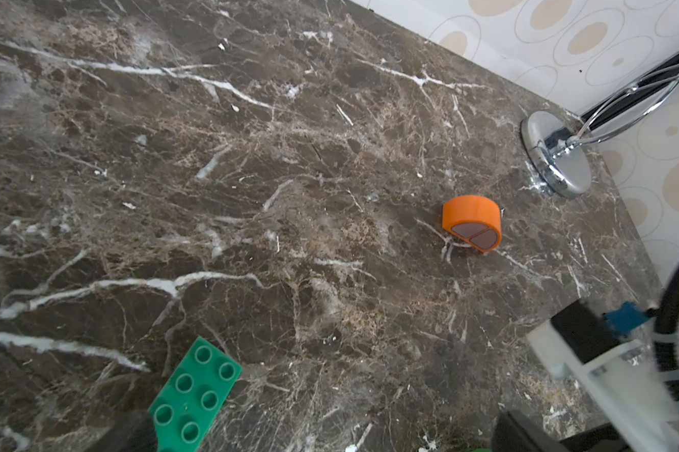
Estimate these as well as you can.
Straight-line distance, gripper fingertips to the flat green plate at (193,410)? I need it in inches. about 4.5 in
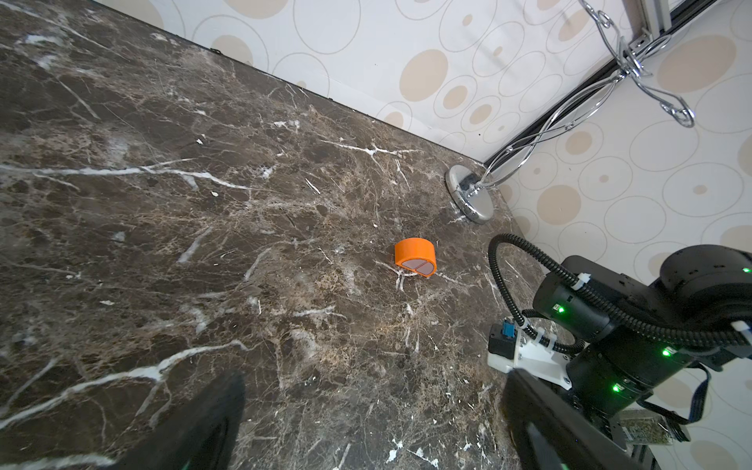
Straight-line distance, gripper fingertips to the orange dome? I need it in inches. about 10.9 in
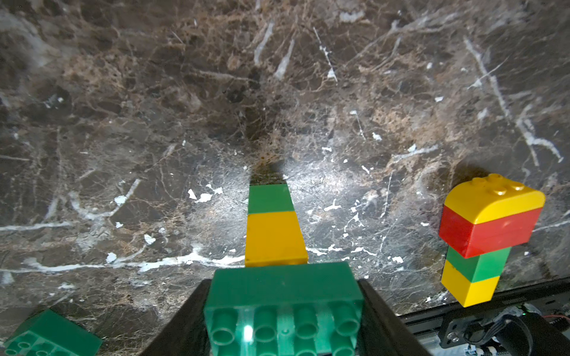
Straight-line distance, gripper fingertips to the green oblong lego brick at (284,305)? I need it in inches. about 0.7 in
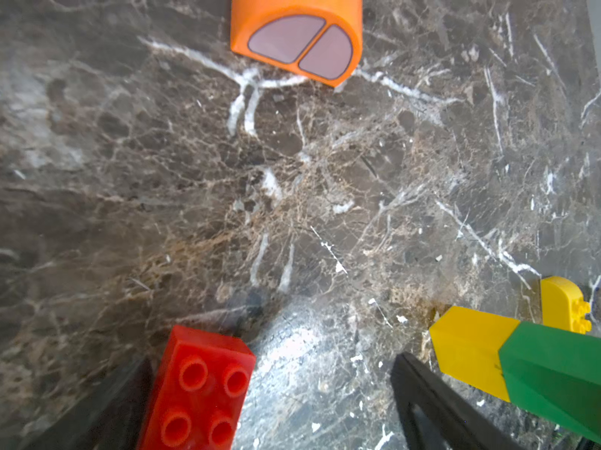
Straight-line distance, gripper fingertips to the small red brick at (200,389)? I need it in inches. about 1.0 in
